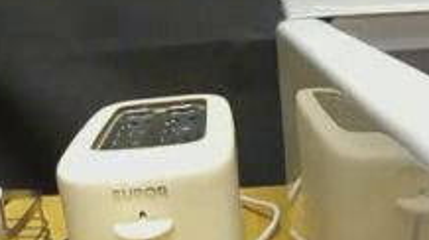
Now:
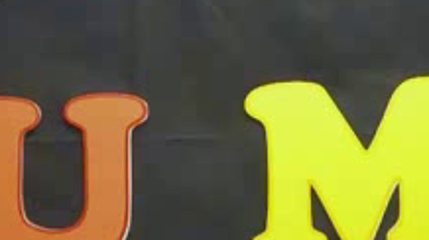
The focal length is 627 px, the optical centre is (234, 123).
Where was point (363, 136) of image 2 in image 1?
out of view
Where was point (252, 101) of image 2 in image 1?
out of view
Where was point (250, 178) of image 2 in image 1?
out of view
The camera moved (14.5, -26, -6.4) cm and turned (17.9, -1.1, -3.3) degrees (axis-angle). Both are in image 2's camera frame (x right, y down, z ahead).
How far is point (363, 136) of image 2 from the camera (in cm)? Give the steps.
Same point in image 1: out of view, so can't triangulate
Depth ≈ 93.3 cm
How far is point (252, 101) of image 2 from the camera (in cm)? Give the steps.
Same point in image 1: out of view, so can't triangulate
Depth ≈ 93.2 cm
